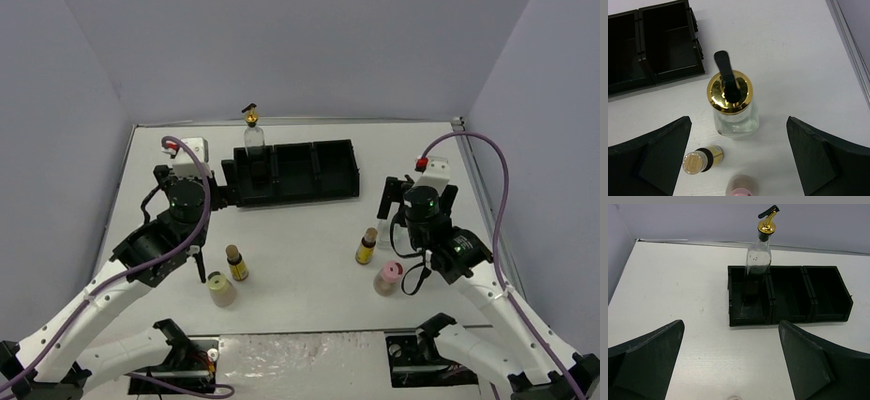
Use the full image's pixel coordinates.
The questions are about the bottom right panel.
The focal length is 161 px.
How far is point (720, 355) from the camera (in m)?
0.440
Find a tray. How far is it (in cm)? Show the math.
Position in the image: (792, 318)
Edges: (771, 295), (810, 293)
Size in the image = √((810 − 771)² + (295 − 293)²) = 39 px
Real size ≈ 11.8 cm
Depth = focal length × real size ÷ size in the image = 161 × 11.8 ÷ 39 = 48.7 cm
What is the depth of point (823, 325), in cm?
50.6
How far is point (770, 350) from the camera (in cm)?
45.5
